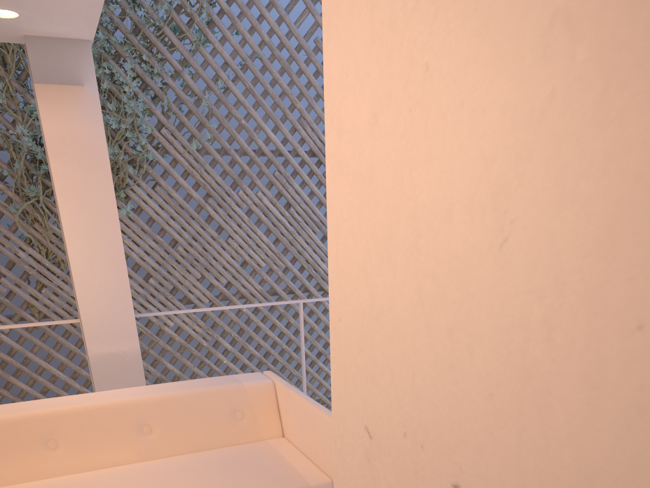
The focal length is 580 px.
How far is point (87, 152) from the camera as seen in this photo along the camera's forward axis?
173cm

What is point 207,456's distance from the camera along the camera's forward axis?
137cm

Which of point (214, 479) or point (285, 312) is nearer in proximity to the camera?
point (214, 479)

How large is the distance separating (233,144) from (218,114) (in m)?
1.39

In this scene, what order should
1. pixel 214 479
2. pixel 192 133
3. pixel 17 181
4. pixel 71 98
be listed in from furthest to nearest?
pixel 192 133 → pixel 17 181 → pixel 71 98 → pixel 214 479

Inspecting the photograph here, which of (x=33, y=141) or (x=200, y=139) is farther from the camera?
(x=200, y=139)

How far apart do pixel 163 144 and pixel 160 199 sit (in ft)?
0.84

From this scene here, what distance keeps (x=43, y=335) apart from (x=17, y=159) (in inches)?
32.5

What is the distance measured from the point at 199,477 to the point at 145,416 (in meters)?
0.26

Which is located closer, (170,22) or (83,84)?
(83,84)

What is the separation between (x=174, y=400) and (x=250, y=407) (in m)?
0.20

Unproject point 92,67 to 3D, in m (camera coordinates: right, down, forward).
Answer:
(-0.59, -0.41, 1.75)

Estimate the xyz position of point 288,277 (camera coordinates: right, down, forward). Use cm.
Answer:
(-31, 27, 517)

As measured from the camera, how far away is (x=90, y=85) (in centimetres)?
174

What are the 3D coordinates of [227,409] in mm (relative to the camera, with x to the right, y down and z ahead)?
(-262, 411, 1494)

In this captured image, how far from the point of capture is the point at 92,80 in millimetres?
1745

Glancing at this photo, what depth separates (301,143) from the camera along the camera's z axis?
390 centimetres

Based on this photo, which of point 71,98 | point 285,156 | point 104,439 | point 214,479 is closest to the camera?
point 214,479

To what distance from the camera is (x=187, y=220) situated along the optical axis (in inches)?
137

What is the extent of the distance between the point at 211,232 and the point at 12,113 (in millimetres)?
1041

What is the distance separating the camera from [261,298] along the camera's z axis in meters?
3.71

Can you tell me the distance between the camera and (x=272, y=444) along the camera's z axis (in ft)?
4.76

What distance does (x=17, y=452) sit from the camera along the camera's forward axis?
1.28m
